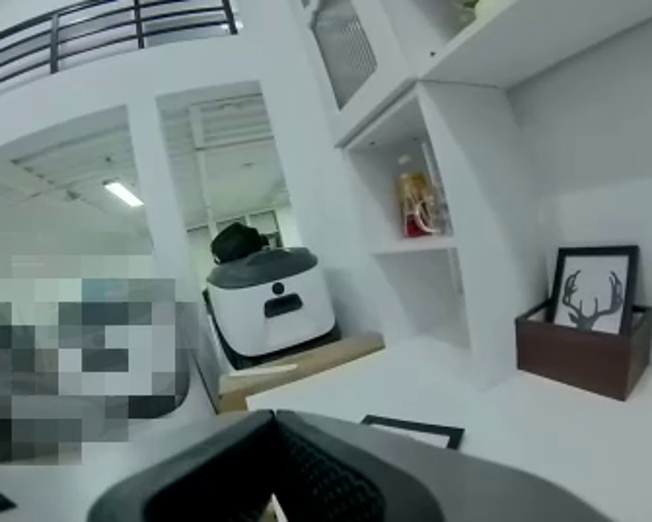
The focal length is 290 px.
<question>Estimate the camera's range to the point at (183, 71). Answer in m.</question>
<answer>1.801 meters</answer>
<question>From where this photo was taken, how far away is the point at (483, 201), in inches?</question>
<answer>17.8 inches</answer>
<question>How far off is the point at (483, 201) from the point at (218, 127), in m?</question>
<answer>3.158 meters</answer>
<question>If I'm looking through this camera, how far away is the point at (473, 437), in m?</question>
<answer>0.354 meters</answer>
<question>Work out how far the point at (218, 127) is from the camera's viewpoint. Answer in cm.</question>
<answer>292.5 centimeters</answer>
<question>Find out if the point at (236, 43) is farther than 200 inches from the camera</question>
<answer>nope</answer>
